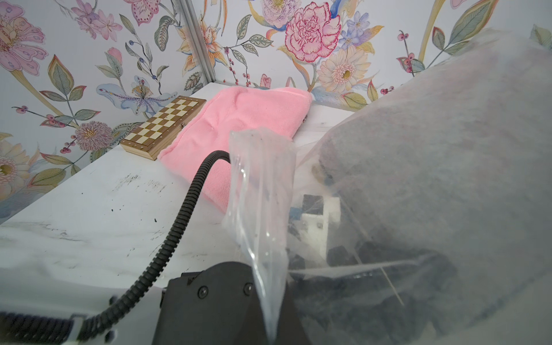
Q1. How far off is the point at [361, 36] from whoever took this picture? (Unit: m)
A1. 0.460 metres

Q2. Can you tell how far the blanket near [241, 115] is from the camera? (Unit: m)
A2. 0.467 metres

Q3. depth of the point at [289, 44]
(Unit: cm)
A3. 55.9 centimetres

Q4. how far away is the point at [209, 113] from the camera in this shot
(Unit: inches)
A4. 19.5 inches

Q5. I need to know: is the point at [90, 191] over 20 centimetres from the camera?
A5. Yes

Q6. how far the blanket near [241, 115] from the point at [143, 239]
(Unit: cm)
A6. 31.2 centimetres

